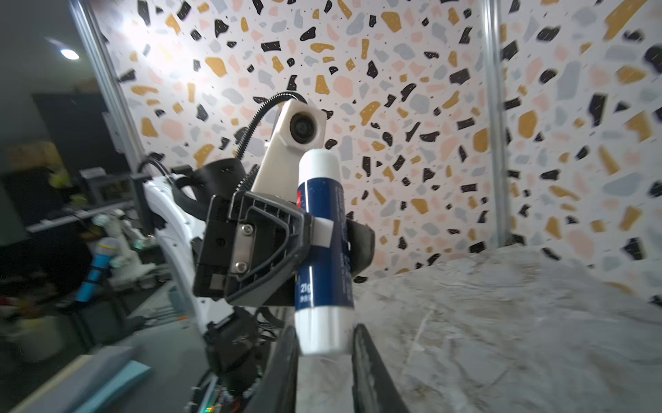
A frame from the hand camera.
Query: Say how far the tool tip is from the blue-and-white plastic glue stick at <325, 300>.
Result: Looks like 1.6 cm.
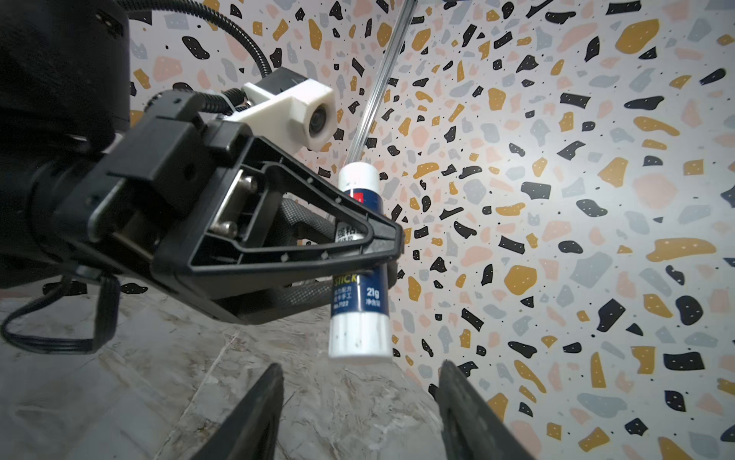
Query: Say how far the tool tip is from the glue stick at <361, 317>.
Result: Looks like 1.9 cm.
